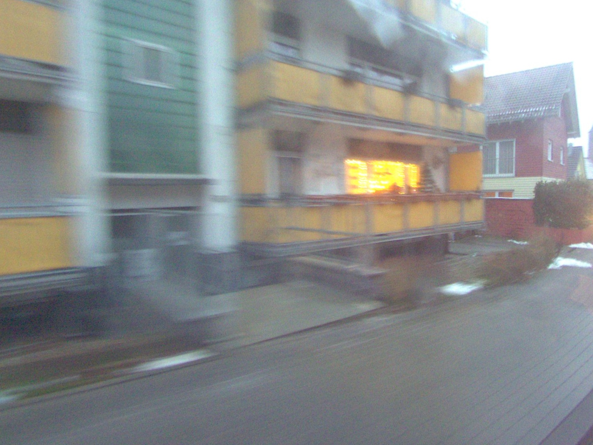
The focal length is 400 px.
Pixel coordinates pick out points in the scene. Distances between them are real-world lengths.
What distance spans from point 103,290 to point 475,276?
23.8ft

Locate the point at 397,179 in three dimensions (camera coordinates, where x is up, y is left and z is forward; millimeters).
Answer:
(1392, -3449, 13480)

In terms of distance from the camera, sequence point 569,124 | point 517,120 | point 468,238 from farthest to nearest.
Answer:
point 569,124 > point 517,120 > point 468,238

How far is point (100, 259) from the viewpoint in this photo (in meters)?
7.77

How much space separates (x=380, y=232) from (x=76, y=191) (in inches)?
268

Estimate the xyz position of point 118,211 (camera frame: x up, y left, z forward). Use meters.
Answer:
(0.22, 3.64, 8.45)

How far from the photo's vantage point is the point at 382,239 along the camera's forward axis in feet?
34.3

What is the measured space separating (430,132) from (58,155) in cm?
927

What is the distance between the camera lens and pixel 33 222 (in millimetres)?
5799

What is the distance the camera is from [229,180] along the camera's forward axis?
9.30 meters

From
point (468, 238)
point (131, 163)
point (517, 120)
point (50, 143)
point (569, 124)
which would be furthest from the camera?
point (569, 124)

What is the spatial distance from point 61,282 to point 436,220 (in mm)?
9627

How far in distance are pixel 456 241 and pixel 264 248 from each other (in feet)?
39.8

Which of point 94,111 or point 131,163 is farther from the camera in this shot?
point 131,163

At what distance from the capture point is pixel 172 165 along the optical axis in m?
8.60

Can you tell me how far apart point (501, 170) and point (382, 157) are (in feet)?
42.2

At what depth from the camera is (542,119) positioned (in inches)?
805

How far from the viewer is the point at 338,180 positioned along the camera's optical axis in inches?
450

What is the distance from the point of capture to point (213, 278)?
9141 millimetres

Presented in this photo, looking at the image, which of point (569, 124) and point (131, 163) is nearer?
point (131, 163)

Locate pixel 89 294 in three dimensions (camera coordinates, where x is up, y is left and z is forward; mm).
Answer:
(-1276, 3786, 7586)

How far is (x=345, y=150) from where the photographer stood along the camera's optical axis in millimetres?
11501

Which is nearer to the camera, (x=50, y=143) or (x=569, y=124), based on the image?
(x=50, y=143)
